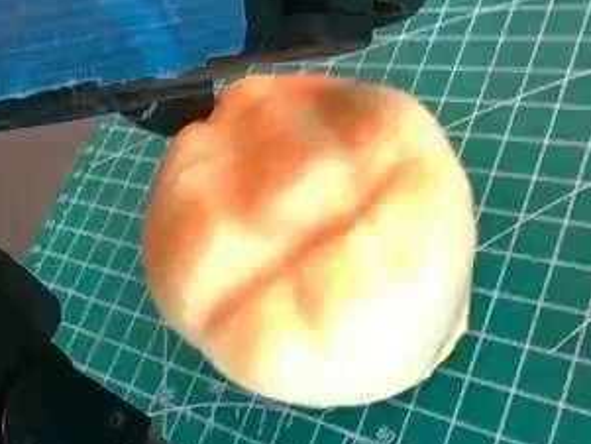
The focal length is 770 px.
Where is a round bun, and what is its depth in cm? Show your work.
Location: (311, 222)
Edge pixels: (144, 225), (472, 255)
Size in the image = √((472 − 144)² + (255 − 225)²) = 329 px
True size ≈ 6.8 cm
Distance = focal length × true size ÷ size in the image = 770 × 6.8 ÷ 329 = 15.9 cm
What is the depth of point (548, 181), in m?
0.17
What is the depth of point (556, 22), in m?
0.19
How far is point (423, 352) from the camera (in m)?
0.15
